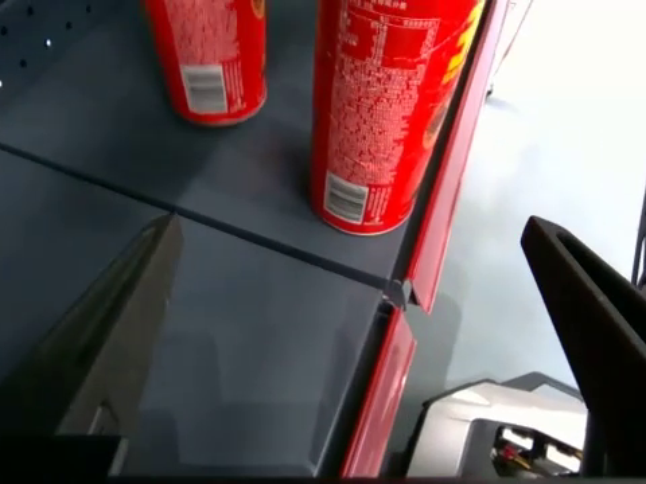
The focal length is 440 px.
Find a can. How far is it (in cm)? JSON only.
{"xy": [207, 31], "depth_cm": 23.2}
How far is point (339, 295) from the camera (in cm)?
24.3
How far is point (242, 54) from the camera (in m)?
0.254
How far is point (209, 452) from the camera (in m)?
0.200
